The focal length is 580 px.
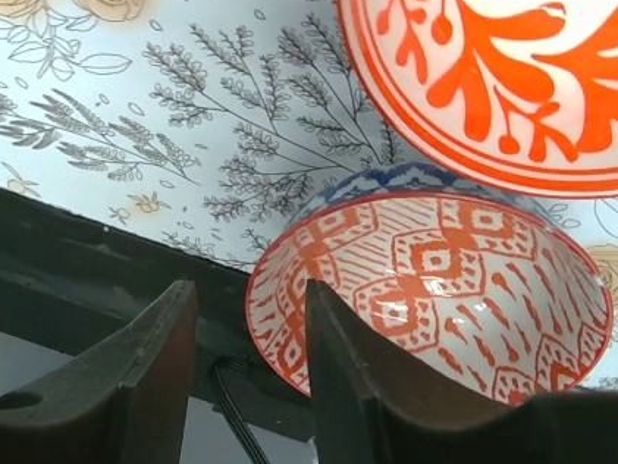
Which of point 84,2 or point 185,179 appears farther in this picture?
point 185,179

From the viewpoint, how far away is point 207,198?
0.811ft

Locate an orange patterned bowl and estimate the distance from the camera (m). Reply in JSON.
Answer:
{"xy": [445, 287], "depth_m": 0.216}

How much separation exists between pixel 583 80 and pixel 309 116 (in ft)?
0.297

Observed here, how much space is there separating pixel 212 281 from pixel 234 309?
20 millimetres

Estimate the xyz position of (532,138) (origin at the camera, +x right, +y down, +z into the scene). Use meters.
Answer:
(0.058, -0.025, 0.157)

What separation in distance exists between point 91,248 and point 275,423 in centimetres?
16.2

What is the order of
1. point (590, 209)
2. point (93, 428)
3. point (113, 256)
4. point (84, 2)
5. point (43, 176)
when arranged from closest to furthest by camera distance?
point (93, 428) < point (84, 2) < point (590, 209) < point (43, 176) < point (113, 256)

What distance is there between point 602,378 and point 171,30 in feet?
0.832

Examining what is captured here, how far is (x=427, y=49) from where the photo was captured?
15.4cm

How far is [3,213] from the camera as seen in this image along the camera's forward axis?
27.2cm

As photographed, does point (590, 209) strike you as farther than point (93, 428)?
Yes

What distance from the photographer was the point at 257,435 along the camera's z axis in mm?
376

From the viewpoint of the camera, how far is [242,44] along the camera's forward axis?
0.198 meters

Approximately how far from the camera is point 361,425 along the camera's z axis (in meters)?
0.074

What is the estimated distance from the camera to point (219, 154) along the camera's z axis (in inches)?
9.08

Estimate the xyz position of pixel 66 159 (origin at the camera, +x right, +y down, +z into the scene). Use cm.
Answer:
(-10.6, -3.2, 24.2)

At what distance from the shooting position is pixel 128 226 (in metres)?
0.264
